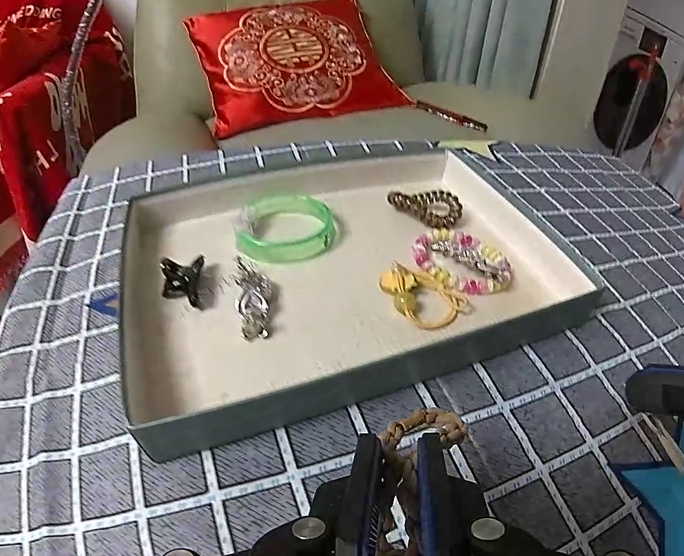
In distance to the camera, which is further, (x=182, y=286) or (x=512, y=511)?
(x=182, y=286)

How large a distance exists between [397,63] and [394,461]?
1157 mm

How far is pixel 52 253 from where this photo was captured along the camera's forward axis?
0.308 meters

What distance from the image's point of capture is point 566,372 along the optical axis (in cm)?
23.4

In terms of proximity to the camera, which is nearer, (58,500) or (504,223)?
(58,500)

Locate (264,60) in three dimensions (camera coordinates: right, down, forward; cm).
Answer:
(-17.0, -45.0, 79.1)

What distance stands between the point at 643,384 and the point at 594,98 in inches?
50.66

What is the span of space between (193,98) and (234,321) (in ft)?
2.819

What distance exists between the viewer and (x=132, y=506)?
16.6cm

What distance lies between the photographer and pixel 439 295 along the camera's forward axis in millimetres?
276

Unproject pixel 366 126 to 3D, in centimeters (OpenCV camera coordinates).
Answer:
(4.0, -28.7, 76.8)

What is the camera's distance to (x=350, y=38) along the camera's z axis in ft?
2.852

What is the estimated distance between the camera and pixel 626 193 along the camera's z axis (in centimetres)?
45.4

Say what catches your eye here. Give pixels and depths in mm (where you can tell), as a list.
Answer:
- green bangle [286, 228]
- grey jewelry tray [327, 390]: 195 mm
- tan braided bracelet [427, 421]

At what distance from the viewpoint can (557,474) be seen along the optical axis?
18.1 cm

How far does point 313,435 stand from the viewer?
0.660 feet

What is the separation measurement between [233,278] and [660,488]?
11.84 inches

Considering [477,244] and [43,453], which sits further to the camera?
[477,244]
